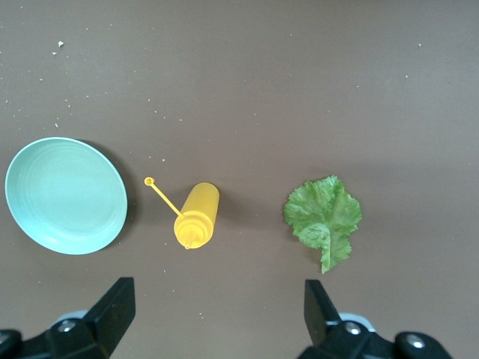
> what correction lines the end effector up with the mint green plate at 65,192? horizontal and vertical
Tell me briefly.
Move 283mm to the left and 2mm up.
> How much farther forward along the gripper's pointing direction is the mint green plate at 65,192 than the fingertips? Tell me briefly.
About 327mm along the axis.
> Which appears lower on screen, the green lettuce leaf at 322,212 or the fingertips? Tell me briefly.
The fingertips are lower in the image.
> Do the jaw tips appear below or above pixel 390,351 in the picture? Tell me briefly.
In the picture, the jaw tips are above pixel 390,351.
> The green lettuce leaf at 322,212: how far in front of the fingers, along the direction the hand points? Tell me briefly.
Around 308mm forward.
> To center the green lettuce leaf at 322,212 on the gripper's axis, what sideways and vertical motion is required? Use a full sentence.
It's 146mm to the right and 29mm down in the gripper's frame.
